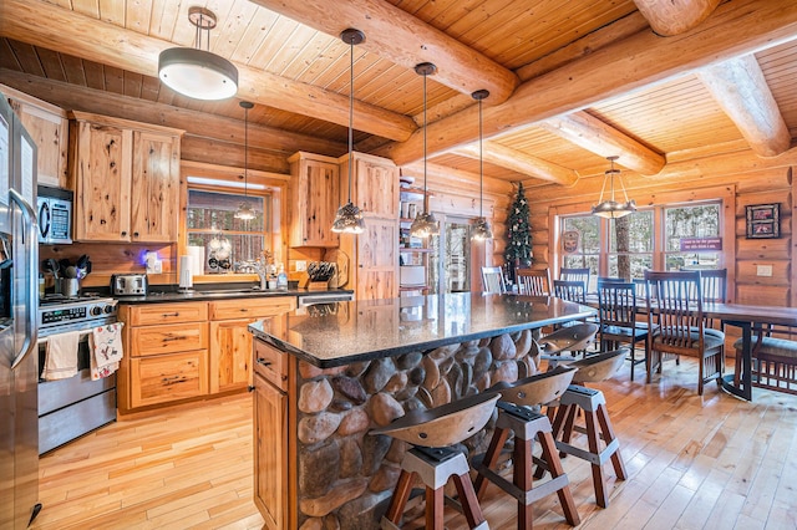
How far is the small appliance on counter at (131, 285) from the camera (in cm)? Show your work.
Endpoints: (110, 285), (147, 285)
Real span ≈ 34.0 cm
Span in pixels = 147 - 110 = 37 px
Focal length ≈ 380 px
Distance = focal length × real span / span in pixels = 380 × 34.0 / 37 = 349.2 cm
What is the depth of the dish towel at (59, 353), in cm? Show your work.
Endpoints: (62, 333), (61, 379)
Real span ≈ 31.7 cm
Span in pixels = √((62 - 61)² + (379 - 333)²) = 46 px
Distance = focal length × real span / span in pixels = 380 × 31.7 / 46 = 261.9 cm
